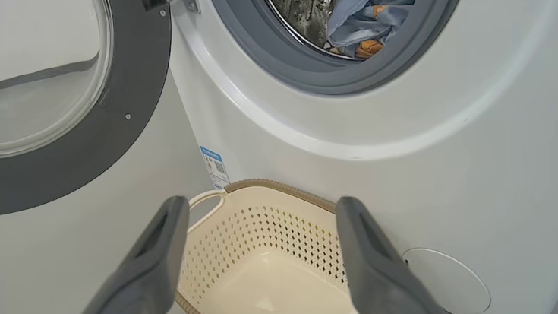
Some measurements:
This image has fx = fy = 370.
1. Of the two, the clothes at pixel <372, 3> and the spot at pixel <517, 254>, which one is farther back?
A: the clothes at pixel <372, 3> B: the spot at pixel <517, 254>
A
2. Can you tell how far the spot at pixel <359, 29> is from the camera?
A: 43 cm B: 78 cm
A
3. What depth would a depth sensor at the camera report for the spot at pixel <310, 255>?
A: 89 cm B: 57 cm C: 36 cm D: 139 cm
B
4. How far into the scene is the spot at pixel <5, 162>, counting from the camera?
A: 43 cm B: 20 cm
A
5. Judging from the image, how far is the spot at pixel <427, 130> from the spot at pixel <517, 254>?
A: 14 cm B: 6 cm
A
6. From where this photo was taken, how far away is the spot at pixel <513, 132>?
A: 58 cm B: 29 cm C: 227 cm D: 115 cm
B
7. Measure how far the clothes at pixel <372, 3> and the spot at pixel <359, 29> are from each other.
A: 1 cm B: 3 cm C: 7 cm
B
